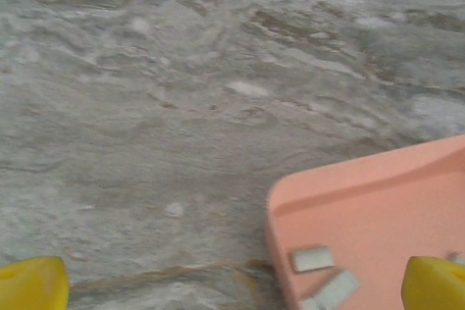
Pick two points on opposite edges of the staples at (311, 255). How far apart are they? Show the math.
Real size: about 1.3 cm
Opposite edges: (310, 247), (314, 270)
Apparent size = sqrt((314 - 310)^2 + (270 - 247)^2) = 23 px
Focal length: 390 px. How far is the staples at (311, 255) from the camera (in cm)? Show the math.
Distance = focal length * real size / apparent size = 390 * 1.3 / 23 = 22.0 cm
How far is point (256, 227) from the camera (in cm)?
24.2
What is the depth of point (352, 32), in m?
0.357
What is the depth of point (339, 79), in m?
0.321
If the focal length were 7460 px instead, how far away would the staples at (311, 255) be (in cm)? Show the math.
Distance = focal length * real size / apparent size = 7460 * 1.3 / 23 = 421.7 cm
